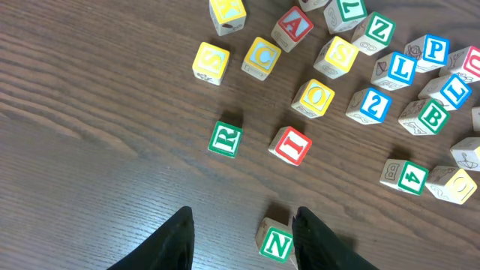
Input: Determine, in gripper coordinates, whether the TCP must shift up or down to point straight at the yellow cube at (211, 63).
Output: Shift up.
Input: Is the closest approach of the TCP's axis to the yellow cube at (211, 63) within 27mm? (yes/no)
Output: No.
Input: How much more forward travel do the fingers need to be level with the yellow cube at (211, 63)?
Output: It's 17.5cm.
